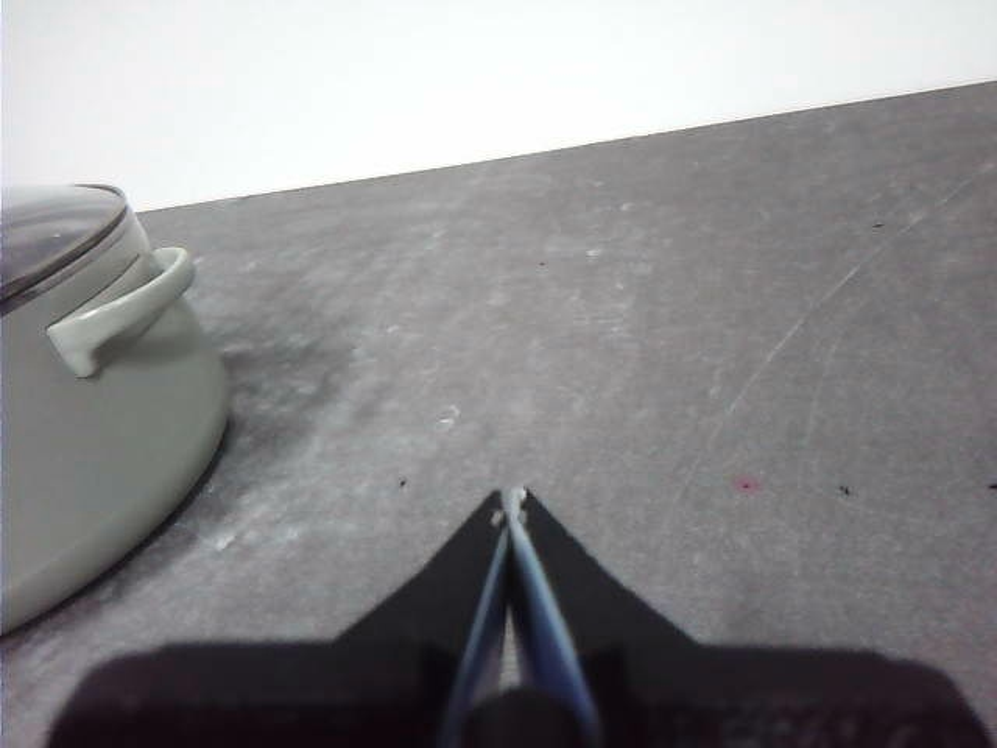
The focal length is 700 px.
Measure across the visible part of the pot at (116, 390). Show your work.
Actual size ≈ 18.9 cm
Edges: (112, 189), (114, 559)
Size in the image = √((114 − 112)² + (559 − 189)²) = 370 px
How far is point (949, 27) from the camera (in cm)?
62.3
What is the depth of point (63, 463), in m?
0.285
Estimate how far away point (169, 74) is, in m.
0.802
